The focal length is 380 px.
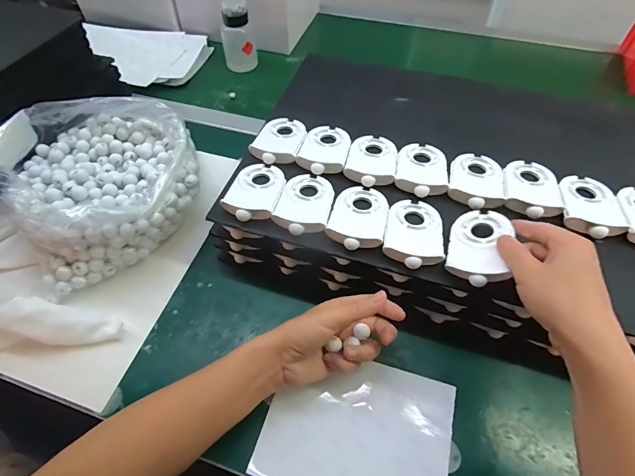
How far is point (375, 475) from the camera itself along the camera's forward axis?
0.351 m

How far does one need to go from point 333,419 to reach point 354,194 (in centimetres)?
23.6

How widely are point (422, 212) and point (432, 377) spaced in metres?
0.175

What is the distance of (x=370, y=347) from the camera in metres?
0.366

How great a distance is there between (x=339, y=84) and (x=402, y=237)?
11.37 inches

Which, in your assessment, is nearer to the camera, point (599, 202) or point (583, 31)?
point (599, 202)

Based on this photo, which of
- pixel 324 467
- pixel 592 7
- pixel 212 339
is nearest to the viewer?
pixel 324 467

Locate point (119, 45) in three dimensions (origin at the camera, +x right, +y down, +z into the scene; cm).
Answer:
(-39.2, -38.1, 74.0)

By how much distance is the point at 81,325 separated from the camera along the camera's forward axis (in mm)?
399

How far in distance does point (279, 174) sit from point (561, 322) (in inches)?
12.10

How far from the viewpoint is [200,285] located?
1.505 ft

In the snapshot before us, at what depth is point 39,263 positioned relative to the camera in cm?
45.7

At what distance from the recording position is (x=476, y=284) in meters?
0.357

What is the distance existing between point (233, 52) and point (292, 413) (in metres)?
0.636

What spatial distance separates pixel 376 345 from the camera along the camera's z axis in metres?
0.377

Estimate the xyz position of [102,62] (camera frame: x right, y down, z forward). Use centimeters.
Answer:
(-36.5, -29.8, 63.3)

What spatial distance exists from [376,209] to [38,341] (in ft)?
1.276

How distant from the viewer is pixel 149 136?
0.509 metres

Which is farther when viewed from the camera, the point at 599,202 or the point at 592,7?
the point at 592,7

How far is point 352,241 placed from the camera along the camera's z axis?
0.380 m

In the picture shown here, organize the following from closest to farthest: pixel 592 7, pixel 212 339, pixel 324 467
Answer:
pixel 324 467 < pixel 212 339 < pixel 592 7

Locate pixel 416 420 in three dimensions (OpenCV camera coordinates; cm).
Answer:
(9.6, 17.8, 37.6)
